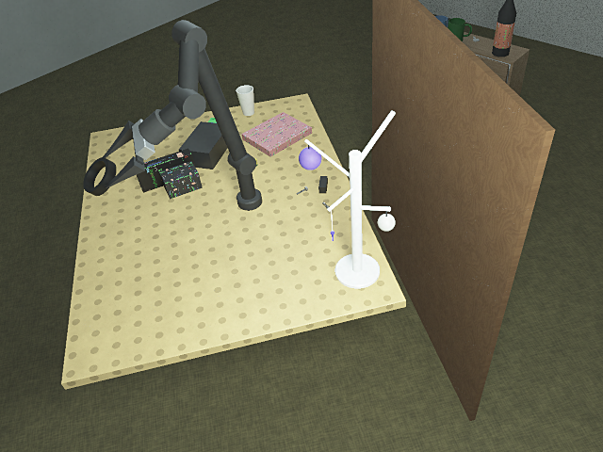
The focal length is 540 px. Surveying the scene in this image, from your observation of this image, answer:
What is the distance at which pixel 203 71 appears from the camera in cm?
137.5

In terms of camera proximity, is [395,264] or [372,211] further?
[372,211]

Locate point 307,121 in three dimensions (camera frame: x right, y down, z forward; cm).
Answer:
(2.4, -40.5, 208.4)

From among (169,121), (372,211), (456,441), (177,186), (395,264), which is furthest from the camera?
(372,211)

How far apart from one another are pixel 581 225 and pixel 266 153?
1695mm

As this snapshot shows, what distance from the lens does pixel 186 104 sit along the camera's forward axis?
1.228 meters

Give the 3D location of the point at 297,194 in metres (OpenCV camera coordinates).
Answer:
(-0.014, -0.102, 1.755)

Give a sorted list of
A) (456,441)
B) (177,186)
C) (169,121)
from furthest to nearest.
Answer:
(456,441) → (177,186) → (169,121)

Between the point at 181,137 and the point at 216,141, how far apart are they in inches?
9.17

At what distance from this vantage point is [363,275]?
146.7 cm

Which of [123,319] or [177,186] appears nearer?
[123,319]

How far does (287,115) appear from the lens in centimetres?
207.5

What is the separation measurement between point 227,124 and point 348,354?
3.782 feet

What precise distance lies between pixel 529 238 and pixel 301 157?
68.08 inches

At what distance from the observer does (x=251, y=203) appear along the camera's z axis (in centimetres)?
170.3

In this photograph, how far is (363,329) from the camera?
230.9 centimetres

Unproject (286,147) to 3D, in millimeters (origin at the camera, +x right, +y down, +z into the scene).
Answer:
(-53, -285, 1963)

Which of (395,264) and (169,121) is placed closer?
(169,121)

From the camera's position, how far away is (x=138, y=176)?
179.2 cm

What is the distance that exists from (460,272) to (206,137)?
0.989m

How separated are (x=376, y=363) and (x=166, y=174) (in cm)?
111.1

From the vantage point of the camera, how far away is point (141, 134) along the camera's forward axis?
1281mm

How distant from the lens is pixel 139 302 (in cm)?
148.4
